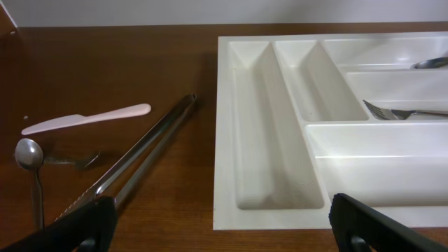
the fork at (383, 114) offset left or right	right: 9.0 inches
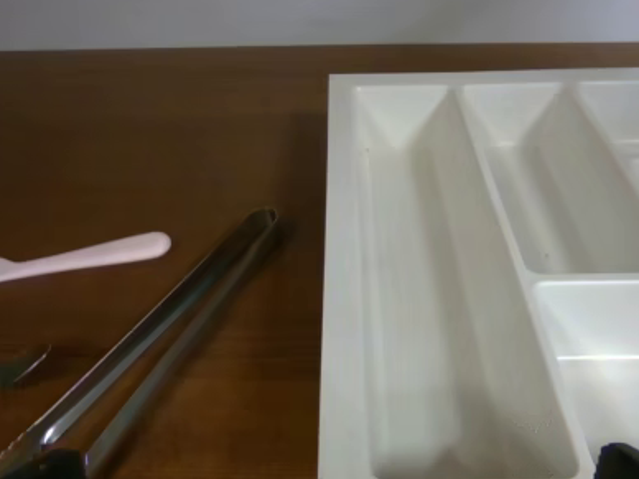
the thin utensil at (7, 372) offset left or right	left: 6.9 inches
